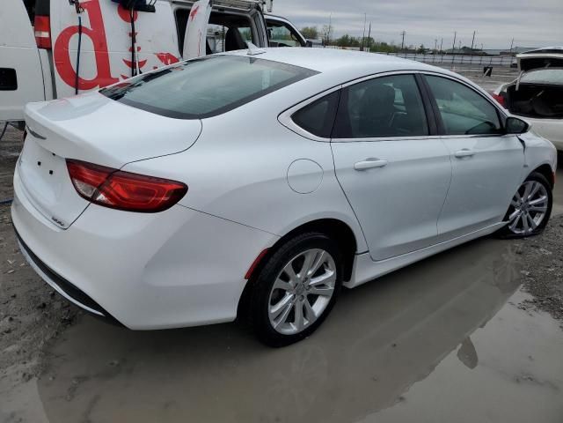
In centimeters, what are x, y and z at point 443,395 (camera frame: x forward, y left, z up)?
(245, -82, -92)

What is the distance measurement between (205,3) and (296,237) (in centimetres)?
438

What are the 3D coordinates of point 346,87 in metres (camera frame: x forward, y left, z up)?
(2.76, -0.37, 0.70)

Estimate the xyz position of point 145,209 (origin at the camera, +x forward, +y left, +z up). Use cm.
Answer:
(201, 56, 1)

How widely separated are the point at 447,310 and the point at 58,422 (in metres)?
2.37

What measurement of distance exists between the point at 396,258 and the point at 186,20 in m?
4.88

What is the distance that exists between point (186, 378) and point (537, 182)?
3577 millimetres

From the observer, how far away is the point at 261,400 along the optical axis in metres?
2.33

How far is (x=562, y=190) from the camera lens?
6.27 metres

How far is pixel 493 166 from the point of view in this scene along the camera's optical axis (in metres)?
3.74

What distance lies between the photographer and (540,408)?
239 centimetres

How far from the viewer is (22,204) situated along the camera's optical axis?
2490mm

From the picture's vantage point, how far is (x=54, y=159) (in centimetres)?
232

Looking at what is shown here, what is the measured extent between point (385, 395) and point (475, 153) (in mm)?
1936

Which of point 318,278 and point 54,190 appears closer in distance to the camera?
point 54,190

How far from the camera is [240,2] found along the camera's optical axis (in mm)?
6465

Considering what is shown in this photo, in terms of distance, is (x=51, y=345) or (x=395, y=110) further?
(x=395, y=110)

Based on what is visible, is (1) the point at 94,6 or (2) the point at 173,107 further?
(1) the point at 94,6

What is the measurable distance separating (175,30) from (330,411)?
200 inches

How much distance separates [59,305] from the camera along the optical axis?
296 cm

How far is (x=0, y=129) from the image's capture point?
25.1ft

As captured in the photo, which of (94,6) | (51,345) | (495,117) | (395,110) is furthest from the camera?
(94,6)

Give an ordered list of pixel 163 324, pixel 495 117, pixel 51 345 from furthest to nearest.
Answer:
pixel 495 117 → pixel 51 345 → pixel 163 324
